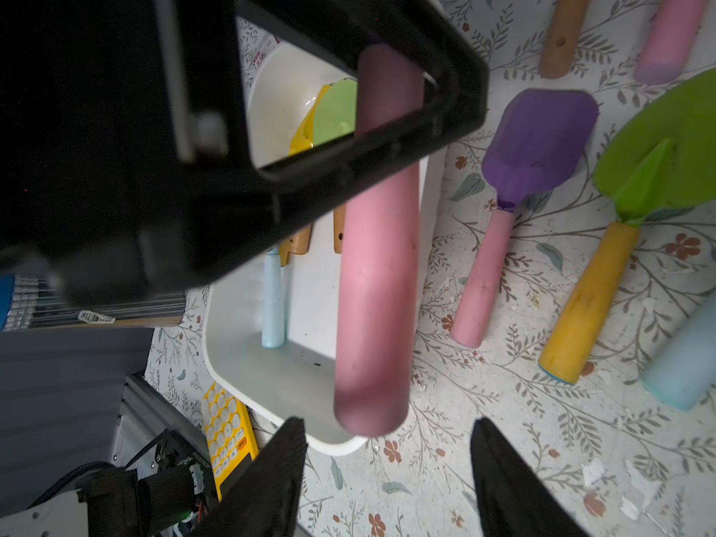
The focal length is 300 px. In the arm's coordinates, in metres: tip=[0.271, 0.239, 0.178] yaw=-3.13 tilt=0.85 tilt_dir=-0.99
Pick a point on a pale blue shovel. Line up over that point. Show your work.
Pale blue shovel: at (695, 355)
Going straight down, the gripper lands at: (505, 377)
Error right in the image ≈ 0.105 m
Error up in the image ≈ 0.021 m
Image right, in the arm's axes = (cos(yaw), sin(yaw)) = (cos(-3.13), sin(-3.13)) = (-1.000, -0.012)
Image up, in the arm's axes = (-sin(yaw), cos(yaw)) = (0.012, -1.000)
Move = error right × image right + error up × image up = 0.105 × (-1.000, -0.012) + 0.021 × (0.012, -1.000) = (-0.105, -0.022) m
New position = tip + move = (0.271, 0.239) + (-0.105, -0.022) = (0.166, 0.217) m
Distance to move = √((-0.105)² + (-0.022)²) = 0.107 m
Already lined up (within 0.02 m)? 0.107 ≥ 0.02, so no
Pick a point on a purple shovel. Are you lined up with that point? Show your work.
Purple shovel: at (534, 153)
Going straight down, the gripper lands at: (505, 377)
Error right in the image ≈ 0.038 m
Error up in the image ≈ 0.152 m
Image right, in the arm's axes = (cos(yaw), sin(yaw)) = (cos(-3.13), sin(-3.13)) = (-1.000, -0.012)
Image up, in the arm's axes = (-sin(yaw), cos(yaw)) = (0.012, -1.000)
Move = error right × image right + error up × image up = 0.038 × (-1.000, -0.012) + 0.152 × (0.012, -1.000) = (-0.036, -0.152) m
New position = tip + move = (0.271, 0.239) + (-0.036, -0.152) = (0.235, 0.087) m
Distance to move = √((-0.036)² + (-0.152)²) = 0.156 m
Lined up (within 0.02 m)? 0.156 ≥ 0.02, so no
